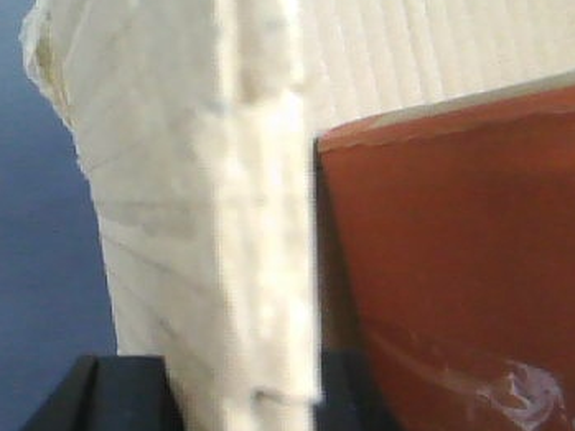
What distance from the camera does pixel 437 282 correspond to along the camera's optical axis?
18.2cm

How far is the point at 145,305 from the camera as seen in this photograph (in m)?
0.13

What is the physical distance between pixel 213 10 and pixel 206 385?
0.131ft

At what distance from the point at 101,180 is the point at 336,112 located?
11.8 centimetres

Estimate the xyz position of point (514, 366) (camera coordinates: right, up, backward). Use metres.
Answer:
(0.044, -0.029, -0.168)

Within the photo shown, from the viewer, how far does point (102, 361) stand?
105 millimetres

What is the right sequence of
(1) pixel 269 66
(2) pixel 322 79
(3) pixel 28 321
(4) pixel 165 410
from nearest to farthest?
(1) pixel 269 66, (4) pixel 165 410, (2) pixel 322 79, (3) pixel 28 321

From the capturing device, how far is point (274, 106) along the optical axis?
75 millimetres

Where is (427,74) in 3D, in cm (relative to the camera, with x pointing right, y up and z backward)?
(4.7, 4.8, -27.9)

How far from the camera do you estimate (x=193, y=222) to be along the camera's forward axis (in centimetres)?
8.7

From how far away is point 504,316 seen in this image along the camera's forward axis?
165mm

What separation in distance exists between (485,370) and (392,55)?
5.10 inches

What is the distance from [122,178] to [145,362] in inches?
1.55

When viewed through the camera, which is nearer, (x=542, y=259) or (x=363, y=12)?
(x=542, y=259)

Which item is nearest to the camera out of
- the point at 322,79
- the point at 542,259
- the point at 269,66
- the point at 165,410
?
the point at 269,66

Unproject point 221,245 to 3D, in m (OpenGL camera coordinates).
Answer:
(-0.006, -0.003, -0.080)

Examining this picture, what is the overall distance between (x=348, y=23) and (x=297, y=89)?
200 millimetres

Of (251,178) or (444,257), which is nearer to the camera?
(251,178)

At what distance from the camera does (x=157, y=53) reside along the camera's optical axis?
9.2cm

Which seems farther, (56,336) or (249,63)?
(56,336)

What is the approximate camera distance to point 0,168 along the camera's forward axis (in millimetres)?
489

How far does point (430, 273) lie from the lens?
183 millimetres

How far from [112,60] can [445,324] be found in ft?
0.34
